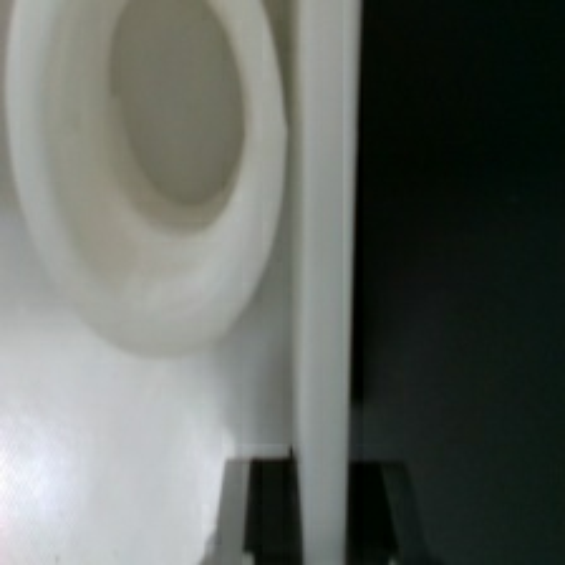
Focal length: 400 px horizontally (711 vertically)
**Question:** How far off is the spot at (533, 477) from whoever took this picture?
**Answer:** Looks like 12.8 centimetres.

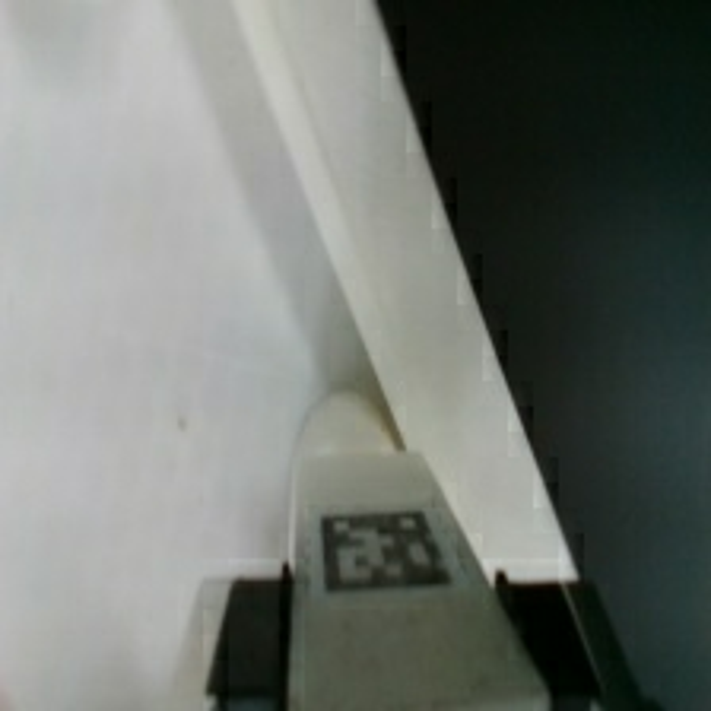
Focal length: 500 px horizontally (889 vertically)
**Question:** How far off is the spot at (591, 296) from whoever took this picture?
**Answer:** Looks like 16.0 centimetres.

